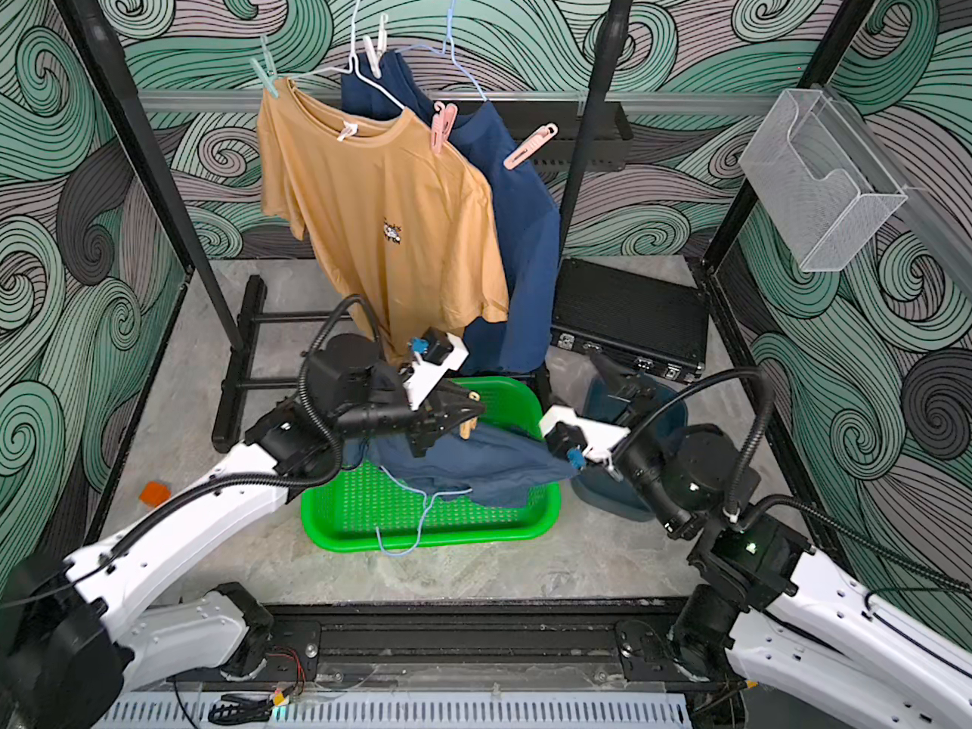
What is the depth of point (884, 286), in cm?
81.8
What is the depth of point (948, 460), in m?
0.719
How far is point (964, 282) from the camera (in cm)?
66.4
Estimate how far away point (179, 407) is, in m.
1.001
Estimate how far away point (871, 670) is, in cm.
47.8
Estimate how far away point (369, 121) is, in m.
0.686
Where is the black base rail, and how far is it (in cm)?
(371, 644), 76.6 cm
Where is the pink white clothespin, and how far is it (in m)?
(524, 150), 0.596 m
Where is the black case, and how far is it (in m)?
(660, 333), 1.033 m
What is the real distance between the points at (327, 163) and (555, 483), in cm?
57.4
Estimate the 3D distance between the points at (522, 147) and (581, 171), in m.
0.199
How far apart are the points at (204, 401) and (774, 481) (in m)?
0.996
